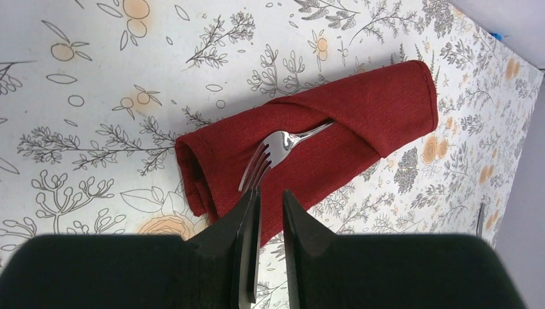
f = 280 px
### How big is the gap between the gripper tips and the fork? Reply in plain English.
It measures 0.05 meters.

### how far is the dark red cloth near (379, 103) off the gripper centerline, left or right? Reply in plain English.
0.09 meters to the right, roughly.

### How far forward until the jaws are level with the dark red cloth? Reply in plain English.
About 0.11 meters along the axis.

